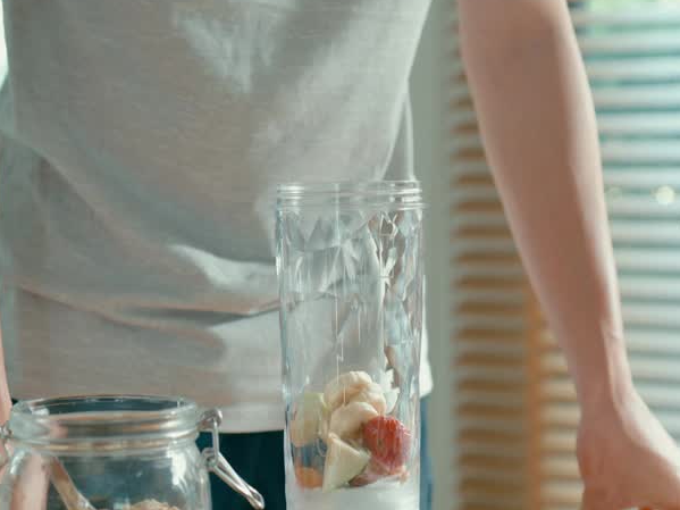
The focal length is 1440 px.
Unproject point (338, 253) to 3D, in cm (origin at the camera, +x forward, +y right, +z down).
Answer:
(98, 0, 0)

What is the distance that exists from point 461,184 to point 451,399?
457 millimetres

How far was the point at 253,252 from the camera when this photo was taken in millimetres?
1353

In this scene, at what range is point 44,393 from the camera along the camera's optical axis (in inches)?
52.7

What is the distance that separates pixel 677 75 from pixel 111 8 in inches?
67.3

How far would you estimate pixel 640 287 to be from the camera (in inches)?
112

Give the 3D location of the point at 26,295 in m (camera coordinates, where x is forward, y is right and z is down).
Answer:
(1.34, -0.29, 0.04)

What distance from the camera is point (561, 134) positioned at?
150 centimetres

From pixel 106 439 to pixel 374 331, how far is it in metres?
0.24

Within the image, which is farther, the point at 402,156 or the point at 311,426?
the point at 402,156

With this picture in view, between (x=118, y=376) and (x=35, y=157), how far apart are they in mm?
220

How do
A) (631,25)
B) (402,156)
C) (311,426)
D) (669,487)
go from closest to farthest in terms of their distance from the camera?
1. (311,426)
2. (669,487)
3. (402,156)
4. (631,25)

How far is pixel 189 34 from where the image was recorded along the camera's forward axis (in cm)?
130

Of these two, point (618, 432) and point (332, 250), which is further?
point (618, 432)

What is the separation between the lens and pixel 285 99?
1.34 metres

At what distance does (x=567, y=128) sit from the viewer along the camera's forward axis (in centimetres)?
150

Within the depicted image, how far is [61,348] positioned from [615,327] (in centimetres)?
54

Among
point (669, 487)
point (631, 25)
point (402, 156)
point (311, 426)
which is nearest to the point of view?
point (311, 426)

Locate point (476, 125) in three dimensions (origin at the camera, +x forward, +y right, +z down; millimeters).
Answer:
(2968, 281, -266)

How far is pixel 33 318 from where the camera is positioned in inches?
52.8

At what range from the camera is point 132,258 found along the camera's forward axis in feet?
4.33

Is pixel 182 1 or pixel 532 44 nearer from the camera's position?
pixel 182 1

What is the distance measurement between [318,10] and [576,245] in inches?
14.0
